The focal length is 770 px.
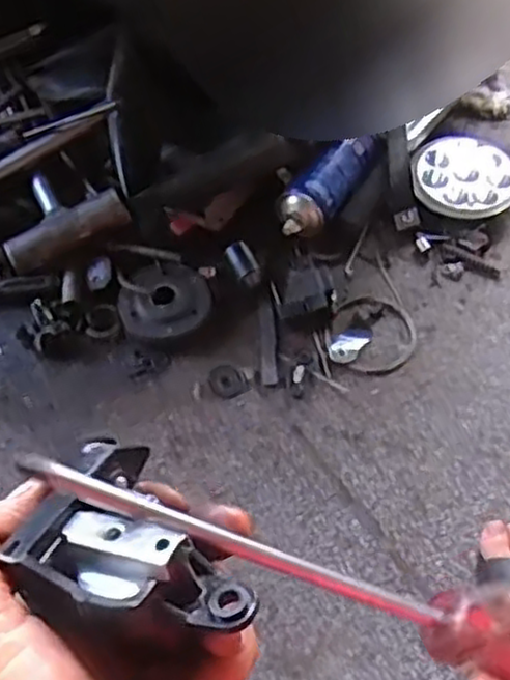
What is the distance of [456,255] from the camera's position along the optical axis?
0.940m

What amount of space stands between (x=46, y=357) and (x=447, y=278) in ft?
1.551

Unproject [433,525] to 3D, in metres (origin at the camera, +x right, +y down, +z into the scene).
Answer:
(0.177, 0.183, 0.755)

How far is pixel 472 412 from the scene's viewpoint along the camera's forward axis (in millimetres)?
824

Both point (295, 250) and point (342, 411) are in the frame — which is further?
point (295, 250)

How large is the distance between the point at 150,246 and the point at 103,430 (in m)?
0.257

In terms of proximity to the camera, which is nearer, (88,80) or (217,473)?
(217,473)

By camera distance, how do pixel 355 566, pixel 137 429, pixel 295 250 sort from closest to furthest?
pixel 355 566
pixel 137 429
pixel 295 250

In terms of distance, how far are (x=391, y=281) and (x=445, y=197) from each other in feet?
0.423

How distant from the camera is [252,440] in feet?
2.651

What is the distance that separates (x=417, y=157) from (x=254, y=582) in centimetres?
56.0

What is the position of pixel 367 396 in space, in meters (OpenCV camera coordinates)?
(0.122, 0.061, 0.837)

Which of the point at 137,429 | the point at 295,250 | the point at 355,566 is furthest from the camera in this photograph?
the point at 295,250

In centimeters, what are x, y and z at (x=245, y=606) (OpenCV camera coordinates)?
(-0.3, 7.2, 20.5)

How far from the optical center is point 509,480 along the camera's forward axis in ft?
2.551

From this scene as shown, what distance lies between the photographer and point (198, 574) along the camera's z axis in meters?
0.214

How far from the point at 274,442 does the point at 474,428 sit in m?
0.212

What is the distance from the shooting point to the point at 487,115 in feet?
3.481

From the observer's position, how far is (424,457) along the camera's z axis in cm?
79.4

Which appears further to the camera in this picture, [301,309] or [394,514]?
[301,309]

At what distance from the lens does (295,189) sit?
0.912m

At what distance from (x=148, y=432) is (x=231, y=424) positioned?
0.088 metres

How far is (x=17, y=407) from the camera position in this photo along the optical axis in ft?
2.758
